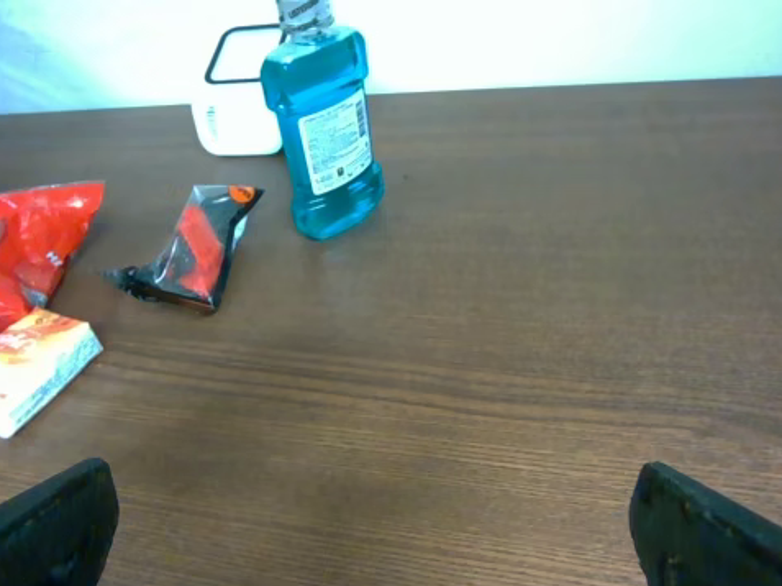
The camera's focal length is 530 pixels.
camera frame (x right, y down, z forward): where is the packet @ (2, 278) relative to the fingertip point, in inches? -> (-9.8, -1.8, 10.4)
Estimate the offset from the camera to the bottle in inches, expressed along x right, y down, z forward. -> (-1.4, -5.5, 13.0)
Where is the white printed label located with respect to the camera? Answer as x, y, z in inches, with axes x right, y down, z forward. -> (-1.0, -4.3, 14.2)
What is the vector from the point where the gripper's fingertips close together to the dark snack pack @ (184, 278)? Camera axes: x right, y down, z forward. Unit: inches. -> (-4.9, -1.8, 10.2)
